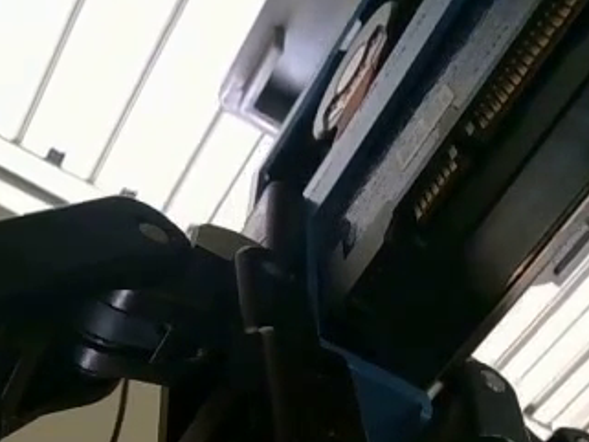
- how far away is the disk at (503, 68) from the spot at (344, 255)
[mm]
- Best guess: 43 mm.
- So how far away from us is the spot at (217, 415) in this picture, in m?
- 0.094 m, roughly.
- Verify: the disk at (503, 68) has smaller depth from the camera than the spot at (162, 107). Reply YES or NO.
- YES.
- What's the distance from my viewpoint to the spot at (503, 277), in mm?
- Approximately 119 mm.
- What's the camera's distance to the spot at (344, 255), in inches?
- 5.3 in or so.
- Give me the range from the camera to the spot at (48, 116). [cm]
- 36.2 cm, roughly.
